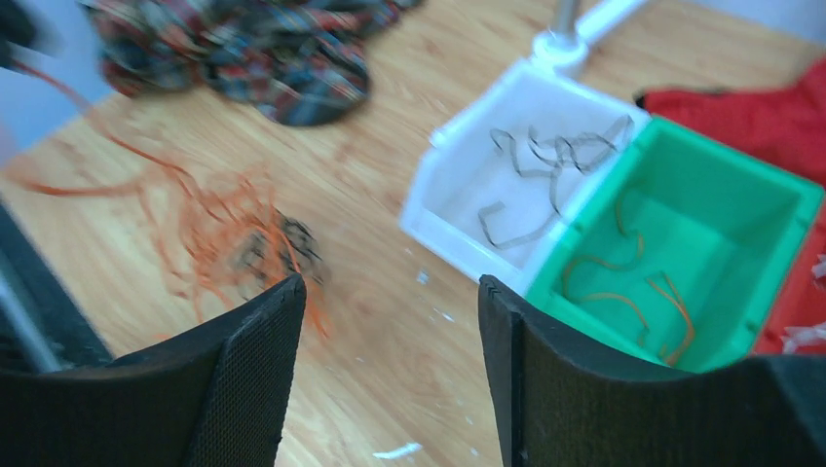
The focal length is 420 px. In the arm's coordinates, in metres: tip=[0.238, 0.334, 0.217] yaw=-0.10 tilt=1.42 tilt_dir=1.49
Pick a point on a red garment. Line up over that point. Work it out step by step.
Red garment: pixel (769, 122)
Spot straight below the gripper: (426, 395)
Error right in the picture ≈ 0.301 m
Error up in the picture ≈ 0.207 m
Picture right, in the arm's axes = (cos(yaw), sin(yaw)) = (cos(-0.10), sin(-0.10)) = (0.995, -0.100)
Picture up, in the arm's axes = (-sin(yaw), cos(yaw)) = (0.100, 0.995)
Move = error right × picture right + error up × picture up = 0.301 × (0.995, -0.100) + 0.207 × (0.100, 0.995) = (0.320, 0.176) m
Goal = tip + move = (0.238, 0.334) + (0.320, 0.176) = (0.558, 0.510) m
Length of the move = √(0.320² + 0.176²) = 0.365 m
Already lined up (within 0.02 m)? 0.365 ≥ 0.02, so no
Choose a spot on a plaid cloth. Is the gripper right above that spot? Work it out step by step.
Plaid cloth: pixel (274, 51)
Spot straight below the gripper: (426, 395)
Error right in the picture ≈ -0.161 m
Error up in the picture ≈ 0.356 m
Picture right, in the arm's axes = (cos(yaw), sin(yaw)) = (cos(-0.10), sin(-0.10)) = (0.995, -0.100)
Picture up, in the arm's axes = (-sin(yaw), cos(yaw)) = (0.100, 0.995)
Move = error right × picture right + error up × picture up = -0.161 × (0.995, -0.100) + 0.356 × (0.100, 0.995) = (-0.125, 0.370) m
Goal = tip + move = (0.238, 0.334) + (-0.125, 0.370) = (0.113, 0.704) m
Length of the move = √((-0.125)² + 0.370²) = 0.391 m
Lined up (within 0.02 m)? 0.391 ≥ 0.02, so no
